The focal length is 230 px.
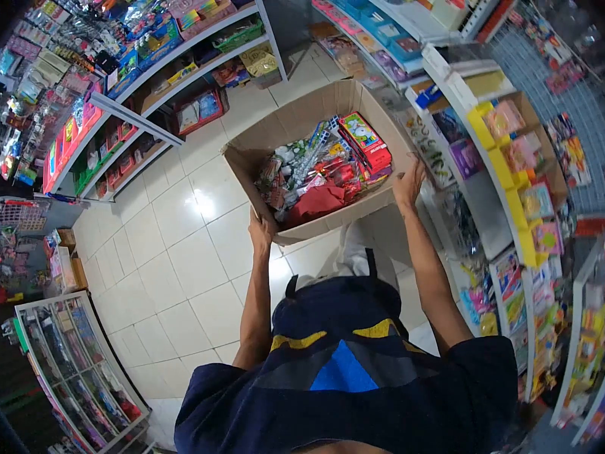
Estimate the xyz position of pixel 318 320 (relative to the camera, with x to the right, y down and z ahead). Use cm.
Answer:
(2.7, 16.3, 38.3)

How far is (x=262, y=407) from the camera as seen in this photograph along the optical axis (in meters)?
0.19

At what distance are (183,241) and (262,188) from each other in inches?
38.30

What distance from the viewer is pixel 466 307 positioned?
3.577 ft

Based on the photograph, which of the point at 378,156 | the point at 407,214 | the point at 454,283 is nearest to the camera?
the point at 407,214

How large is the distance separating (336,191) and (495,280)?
0.94 metres

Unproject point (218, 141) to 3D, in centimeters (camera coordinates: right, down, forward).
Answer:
(-58.3, -58.8, 146.1)

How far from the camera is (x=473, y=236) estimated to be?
1.03m

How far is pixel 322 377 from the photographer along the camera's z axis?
0.744ft

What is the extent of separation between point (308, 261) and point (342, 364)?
3.645 ft

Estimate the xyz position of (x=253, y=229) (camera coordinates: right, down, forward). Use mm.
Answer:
(-126, 6, 588)

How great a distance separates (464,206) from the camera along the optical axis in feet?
3.48

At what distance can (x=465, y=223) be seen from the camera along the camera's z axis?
3.445 ft

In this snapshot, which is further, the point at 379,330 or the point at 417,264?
the point at 417,264

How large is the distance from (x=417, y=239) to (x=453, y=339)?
24.5 centimetres

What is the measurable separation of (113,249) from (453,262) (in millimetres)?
2608

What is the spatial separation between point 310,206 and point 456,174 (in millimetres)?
703

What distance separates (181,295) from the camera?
146.9 cm

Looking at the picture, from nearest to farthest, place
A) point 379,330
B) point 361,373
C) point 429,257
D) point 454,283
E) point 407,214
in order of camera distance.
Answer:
1. point 361,373
2. point 379,330
3. point 429,257
4. point 407,214
5. point 454,283

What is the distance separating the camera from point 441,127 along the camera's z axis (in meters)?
0.83

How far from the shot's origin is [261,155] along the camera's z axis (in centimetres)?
82.4
